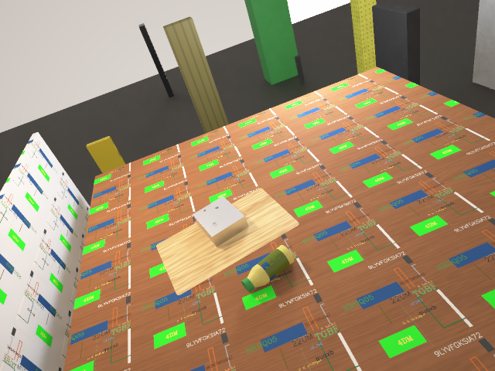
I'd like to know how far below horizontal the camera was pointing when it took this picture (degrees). 35
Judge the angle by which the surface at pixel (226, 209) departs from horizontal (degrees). 0
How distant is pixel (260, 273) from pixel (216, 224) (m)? 0.22
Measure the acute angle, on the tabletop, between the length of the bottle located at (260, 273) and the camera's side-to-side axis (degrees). 36
